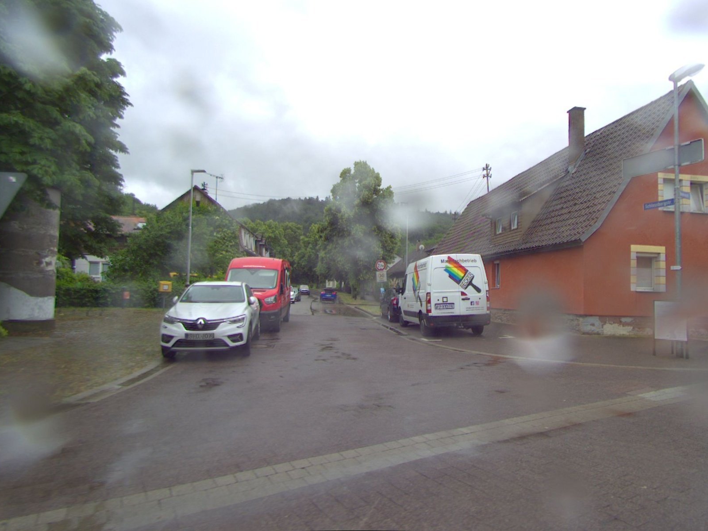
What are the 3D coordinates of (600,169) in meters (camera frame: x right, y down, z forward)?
(8.77, -3.28, 15.39)

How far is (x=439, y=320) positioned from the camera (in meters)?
13.2

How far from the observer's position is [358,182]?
5047 centimetres

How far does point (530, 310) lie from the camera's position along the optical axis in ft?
53.5

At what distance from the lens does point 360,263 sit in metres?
45.0

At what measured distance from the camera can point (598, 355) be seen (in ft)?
30.8

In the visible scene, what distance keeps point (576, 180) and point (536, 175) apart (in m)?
4.86

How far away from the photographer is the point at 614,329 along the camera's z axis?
13.5m

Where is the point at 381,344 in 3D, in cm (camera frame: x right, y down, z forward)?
(68, 190, 1084)

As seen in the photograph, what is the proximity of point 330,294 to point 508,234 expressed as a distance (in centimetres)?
2825

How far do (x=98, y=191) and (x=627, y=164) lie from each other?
59.8 ft

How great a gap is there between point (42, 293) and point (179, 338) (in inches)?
256

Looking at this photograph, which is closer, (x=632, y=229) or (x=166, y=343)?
(x=166, y=343)

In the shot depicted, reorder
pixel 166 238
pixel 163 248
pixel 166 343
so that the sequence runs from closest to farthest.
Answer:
pixel 166 343
pixel 166 238
pixel 163 248

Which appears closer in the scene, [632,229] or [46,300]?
[46,300]

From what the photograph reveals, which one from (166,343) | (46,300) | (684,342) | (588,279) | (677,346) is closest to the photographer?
(166,343)

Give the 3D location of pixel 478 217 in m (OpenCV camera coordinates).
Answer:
(7.45, -2.75, 25.99)

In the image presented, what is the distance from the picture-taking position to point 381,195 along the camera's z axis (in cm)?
4565

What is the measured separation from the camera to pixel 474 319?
13.3 meters

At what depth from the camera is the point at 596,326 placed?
44.0 feet

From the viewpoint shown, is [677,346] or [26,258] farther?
[26,258]

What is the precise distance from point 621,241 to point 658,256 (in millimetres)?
1401

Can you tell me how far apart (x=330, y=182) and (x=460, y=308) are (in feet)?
125
